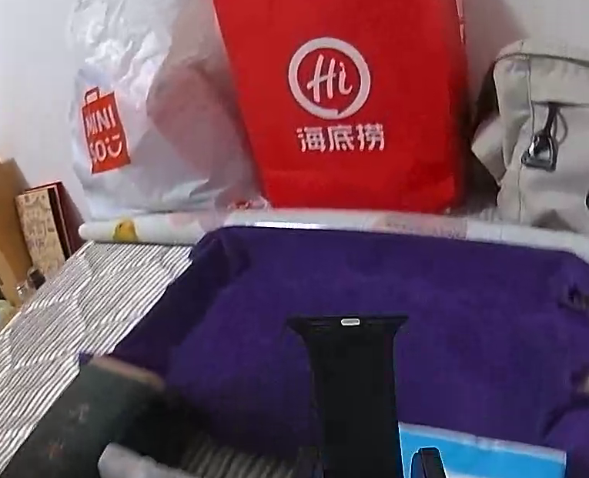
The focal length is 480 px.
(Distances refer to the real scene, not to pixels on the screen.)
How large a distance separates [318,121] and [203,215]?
0.525ft

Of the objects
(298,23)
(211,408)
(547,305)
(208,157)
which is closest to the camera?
(211,408)

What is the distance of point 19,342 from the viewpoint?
0.48 meters

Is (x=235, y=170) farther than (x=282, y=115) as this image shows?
Yes

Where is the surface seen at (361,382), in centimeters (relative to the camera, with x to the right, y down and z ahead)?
(1.6, 3.5, 11.1)

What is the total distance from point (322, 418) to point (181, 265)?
0.43m

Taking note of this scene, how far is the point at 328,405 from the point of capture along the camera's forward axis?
4.32 inches

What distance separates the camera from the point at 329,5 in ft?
1.33

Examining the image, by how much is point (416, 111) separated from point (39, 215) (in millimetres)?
815

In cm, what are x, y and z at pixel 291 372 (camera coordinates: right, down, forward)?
(-0.3, 9.6, 33.6)

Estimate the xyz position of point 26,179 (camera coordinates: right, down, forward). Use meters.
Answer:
(-0.601, -0.161, 0.943)

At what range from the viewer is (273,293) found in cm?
42.4

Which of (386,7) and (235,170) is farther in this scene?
(235,170)

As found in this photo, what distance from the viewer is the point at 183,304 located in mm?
413

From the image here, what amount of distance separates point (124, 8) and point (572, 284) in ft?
1.73

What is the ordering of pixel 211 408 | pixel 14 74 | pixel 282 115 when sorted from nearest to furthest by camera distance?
pixel 211 408, pixel 282 115, pixel 14 74

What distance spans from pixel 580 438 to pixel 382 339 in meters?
0.17

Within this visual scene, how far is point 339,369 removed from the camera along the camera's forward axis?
0.11 m

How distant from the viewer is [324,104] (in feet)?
1.53

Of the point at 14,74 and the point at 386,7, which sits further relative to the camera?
the point at 14,74

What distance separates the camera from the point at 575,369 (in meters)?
0.23

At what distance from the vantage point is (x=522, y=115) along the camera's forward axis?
0.39 m

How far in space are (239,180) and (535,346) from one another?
1.275ft
